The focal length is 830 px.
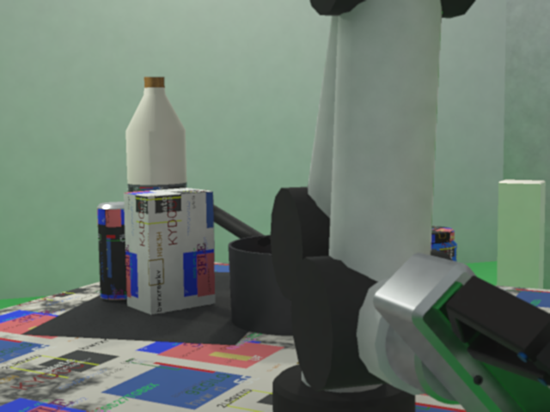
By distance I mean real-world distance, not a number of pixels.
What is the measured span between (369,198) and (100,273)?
68.1cm

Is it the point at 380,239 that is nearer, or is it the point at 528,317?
the point at 528,317

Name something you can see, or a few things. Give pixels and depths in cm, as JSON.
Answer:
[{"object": "box", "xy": [169, 249], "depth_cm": 107.2}, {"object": "can", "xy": [112, 251], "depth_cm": 112.8}]

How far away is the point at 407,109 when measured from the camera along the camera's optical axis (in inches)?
21.07

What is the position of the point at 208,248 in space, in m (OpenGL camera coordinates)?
(-0.089, -0.057, -1.108)

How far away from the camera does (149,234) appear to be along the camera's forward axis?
1.052 metres

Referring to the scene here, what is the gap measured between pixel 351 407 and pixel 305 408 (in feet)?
0.118

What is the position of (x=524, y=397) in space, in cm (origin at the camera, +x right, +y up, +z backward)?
(12.6, -9.7, -41.8)

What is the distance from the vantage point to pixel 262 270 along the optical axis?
0.953m

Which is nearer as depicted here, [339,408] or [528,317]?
[528,317]

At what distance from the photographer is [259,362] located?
2.803ft

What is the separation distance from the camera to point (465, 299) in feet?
1.229

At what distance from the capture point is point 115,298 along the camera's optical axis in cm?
113.5

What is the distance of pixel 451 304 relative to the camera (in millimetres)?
377

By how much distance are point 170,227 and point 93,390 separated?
1.092 ft

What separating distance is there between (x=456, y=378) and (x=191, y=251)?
69.9cm

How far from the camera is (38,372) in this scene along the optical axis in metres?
0.832

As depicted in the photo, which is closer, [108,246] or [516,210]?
[108,246]
